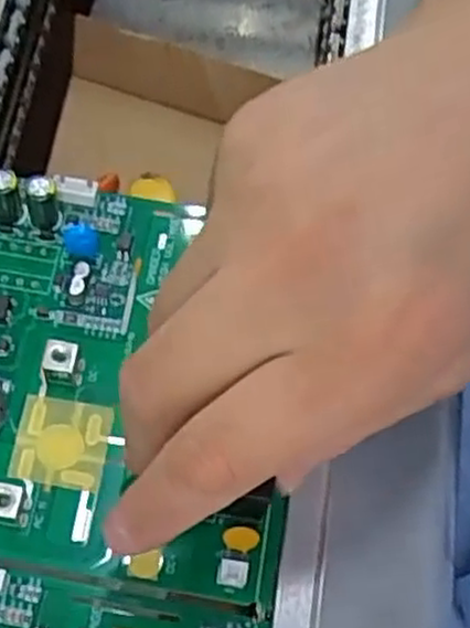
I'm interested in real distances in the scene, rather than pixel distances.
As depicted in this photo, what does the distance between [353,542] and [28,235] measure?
14.5 cm

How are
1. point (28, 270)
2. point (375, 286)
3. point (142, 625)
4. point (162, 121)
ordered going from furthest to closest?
point (162, 121) → point (28, 270) → point (142, 625) → point (375, 286)

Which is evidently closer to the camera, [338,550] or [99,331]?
[338,550]

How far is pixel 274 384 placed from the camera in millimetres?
161

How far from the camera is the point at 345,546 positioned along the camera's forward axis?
22.1 cm

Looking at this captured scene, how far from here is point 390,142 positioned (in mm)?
171

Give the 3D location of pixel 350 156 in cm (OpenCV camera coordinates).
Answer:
(2.2, -2.9, 16.9)

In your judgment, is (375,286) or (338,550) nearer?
(375,286)

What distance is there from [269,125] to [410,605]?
12.9 cm

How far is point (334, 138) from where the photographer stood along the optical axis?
17.1cm

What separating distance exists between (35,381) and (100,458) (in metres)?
0.033

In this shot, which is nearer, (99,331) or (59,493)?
(59,493)

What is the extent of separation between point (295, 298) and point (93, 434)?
105 millimetres

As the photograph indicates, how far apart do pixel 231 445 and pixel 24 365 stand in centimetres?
10.9

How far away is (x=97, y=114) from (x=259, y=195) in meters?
0.305

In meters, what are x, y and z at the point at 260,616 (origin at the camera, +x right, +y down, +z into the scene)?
(0.008, 0.086, 0.221)

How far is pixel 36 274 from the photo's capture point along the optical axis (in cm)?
26.6

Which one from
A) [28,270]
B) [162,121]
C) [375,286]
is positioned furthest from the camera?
[162,121]

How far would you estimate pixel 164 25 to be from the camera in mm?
473

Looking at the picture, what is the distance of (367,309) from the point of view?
0.509ft

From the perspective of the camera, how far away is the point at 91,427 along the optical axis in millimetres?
241

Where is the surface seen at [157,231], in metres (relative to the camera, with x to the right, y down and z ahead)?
(-0.027, -0.027, 0.278)

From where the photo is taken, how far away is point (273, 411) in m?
0.161
